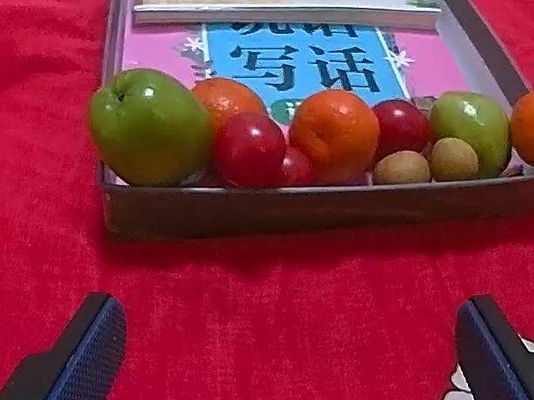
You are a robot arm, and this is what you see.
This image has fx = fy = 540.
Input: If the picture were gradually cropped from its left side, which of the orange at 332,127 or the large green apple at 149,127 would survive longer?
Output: the orange
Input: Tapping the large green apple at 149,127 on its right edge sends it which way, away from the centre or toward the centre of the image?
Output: away from the centre
